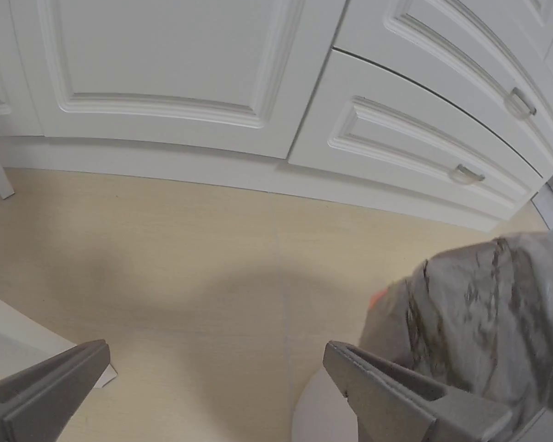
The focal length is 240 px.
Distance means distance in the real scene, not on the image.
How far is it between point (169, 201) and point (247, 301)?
0.205 metres

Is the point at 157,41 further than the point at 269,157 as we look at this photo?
No

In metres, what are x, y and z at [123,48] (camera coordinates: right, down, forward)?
(-0.168, -0.212, 0.205)

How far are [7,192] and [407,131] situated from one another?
0.691 meters

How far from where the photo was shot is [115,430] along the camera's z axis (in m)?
0.153

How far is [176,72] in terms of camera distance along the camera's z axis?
0.811ft

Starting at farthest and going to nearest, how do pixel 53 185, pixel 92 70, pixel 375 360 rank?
pixel 53 185
pixel 92 70
pixel 375 360

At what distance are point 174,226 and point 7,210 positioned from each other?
307mm

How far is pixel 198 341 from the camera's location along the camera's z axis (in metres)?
0.250

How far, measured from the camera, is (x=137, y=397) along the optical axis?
0.185m

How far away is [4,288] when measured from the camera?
175 millimetres

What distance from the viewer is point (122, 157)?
0.330 meters

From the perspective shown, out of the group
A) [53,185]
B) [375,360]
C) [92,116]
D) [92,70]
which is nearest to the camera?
[375,360]

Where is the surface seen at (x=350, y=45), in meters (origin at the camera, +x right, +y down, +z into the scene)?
(0.102, -0.212, 0.257)

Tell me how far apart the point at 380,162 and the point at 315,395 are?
370mm

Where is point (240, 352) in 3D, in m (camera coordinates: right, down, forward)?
(-0.037, 0.158, 0.260)

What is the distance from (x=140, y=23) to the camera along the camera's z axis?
190 millimetres

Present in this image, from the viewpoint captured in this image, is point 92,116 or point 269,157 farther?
point 269,157

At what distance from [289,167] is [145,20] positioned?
29.8 centimetres

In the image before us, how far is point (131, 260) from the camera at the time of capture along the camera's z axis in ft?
0.918

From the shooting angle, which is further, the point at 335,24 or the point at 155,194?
the point at 155,194

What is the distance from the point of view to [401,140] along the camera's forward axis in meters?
0.378

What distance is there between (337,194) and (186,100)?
0.323m
